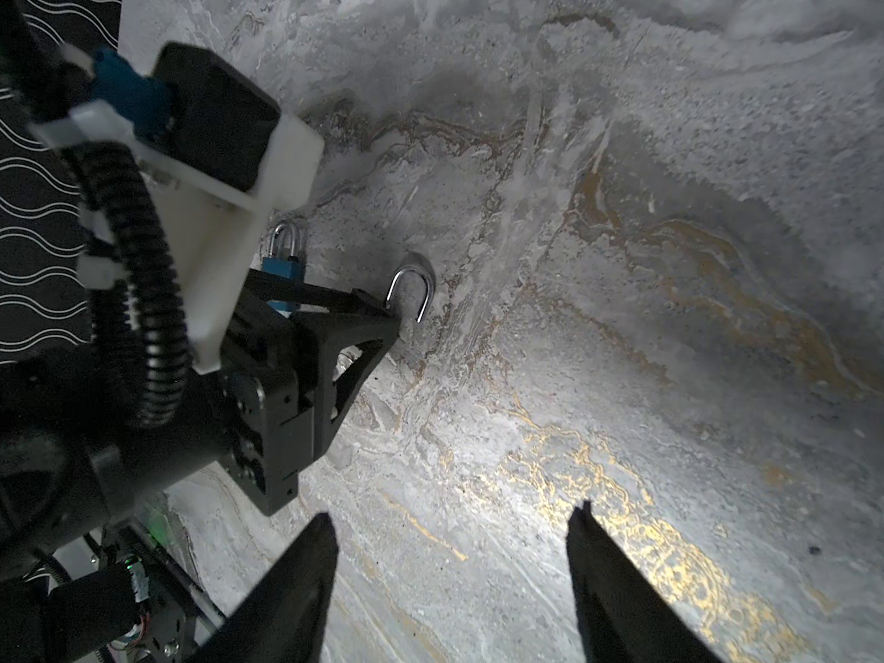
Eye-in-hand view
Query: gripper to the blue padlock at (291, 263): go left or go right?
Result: Left
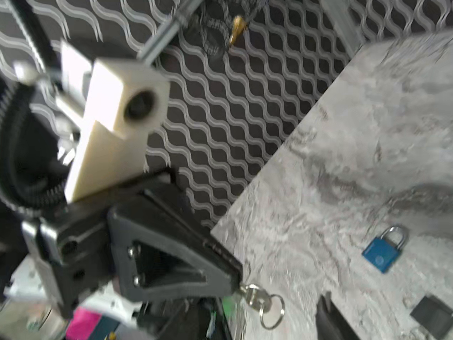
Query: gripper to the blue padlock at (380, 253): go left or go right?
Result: Right
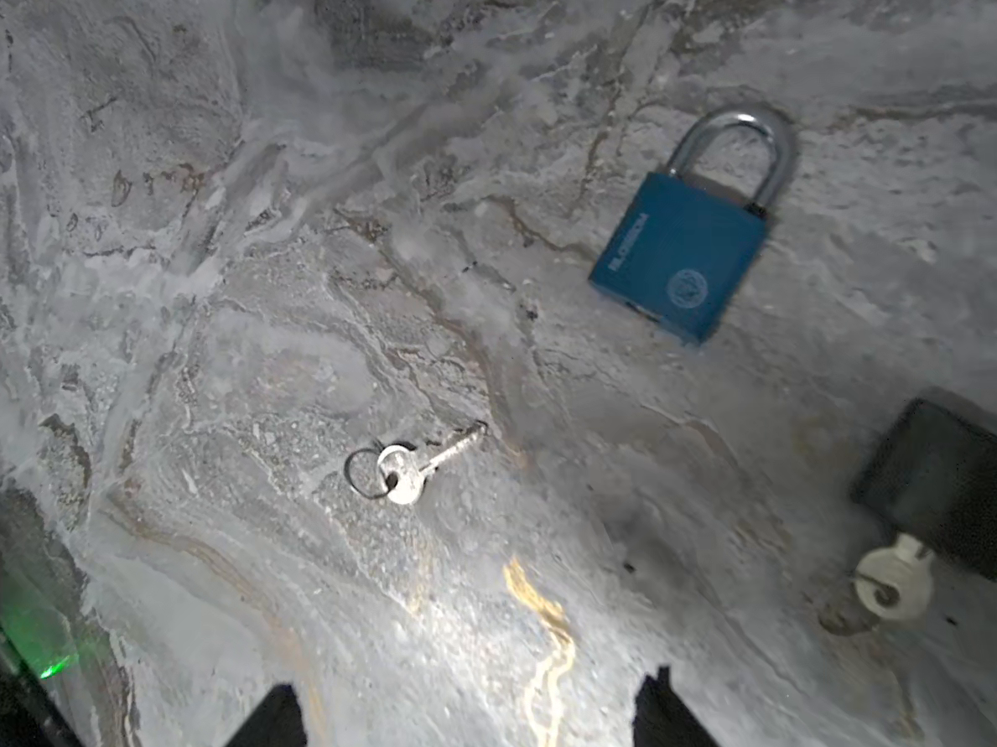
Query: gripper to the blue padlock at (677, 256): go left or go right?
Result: Right
